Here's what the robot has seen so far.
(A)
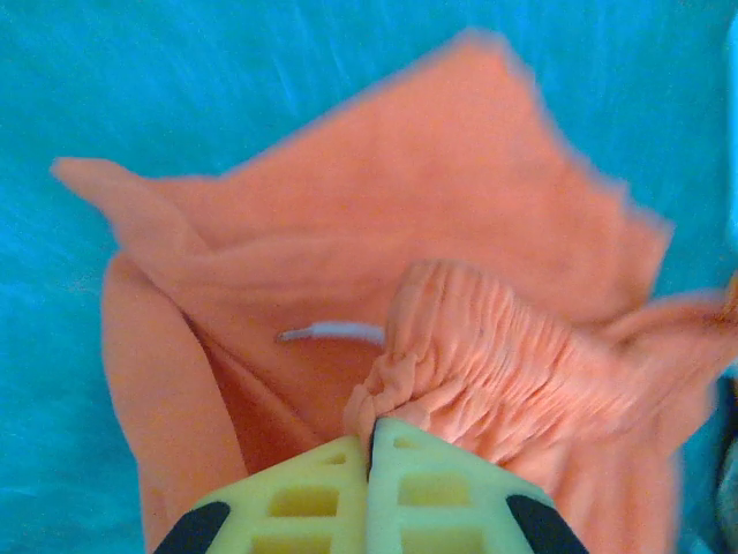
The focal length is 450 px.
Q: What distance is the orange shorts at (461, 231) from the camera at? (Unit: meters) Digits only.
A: 0.269
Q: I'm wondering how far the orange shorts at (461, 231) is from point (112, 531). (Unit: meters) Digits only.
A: 0.229
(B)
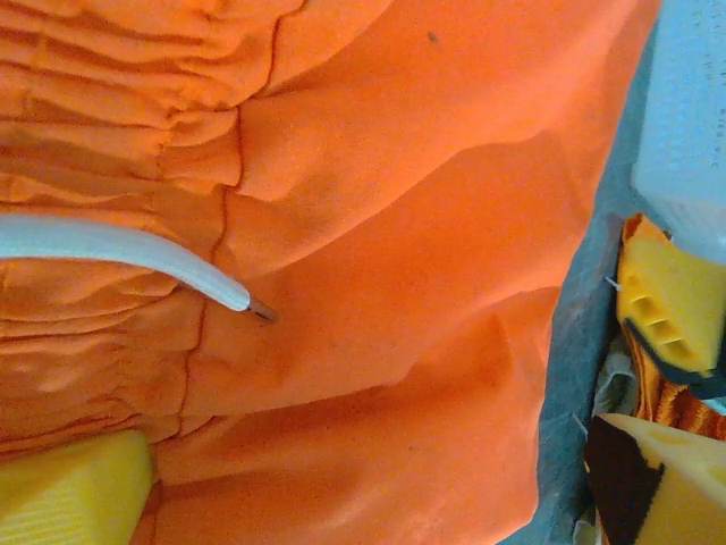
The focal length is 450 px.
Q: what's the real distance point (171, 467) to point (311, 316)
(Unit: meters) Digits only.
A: 0.048
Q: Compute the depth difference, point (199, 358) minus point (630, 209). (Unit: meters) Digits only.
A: -0.327
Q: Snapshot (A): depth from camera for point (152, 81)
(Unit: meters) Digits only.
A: 0.202
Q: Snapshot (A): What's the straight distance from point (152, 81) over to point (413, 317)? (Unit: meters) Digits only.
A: 0.157
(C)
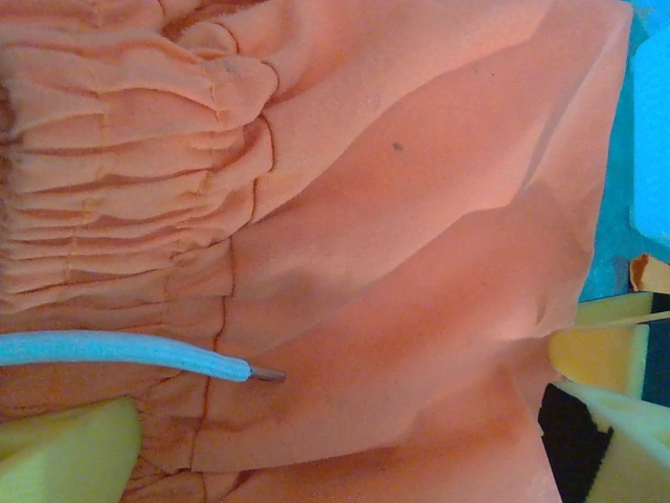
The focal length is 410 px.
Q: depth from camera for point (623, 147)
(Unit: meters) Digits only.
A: 0.391
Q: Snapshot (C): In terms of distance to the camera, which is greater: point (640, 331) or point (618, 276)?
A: point (618, 276)
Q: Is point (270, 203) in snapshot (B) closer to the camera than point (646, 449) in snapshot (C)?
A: no
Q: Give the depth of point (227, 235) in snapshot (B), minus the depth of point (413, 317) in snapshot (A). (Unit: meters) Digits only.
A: -0.065
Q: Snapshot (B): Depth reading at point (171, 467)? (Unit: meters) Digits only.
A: 0.101
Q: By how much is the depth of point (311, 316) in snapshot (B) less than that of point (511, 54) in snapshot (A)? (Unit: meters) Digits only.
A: 0.165
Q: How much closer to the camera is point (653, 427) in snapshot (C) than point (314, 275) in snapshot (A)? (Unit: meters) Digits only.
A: 0.155
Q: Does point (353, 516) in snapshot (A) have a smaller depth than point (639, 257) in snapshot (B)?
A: yes
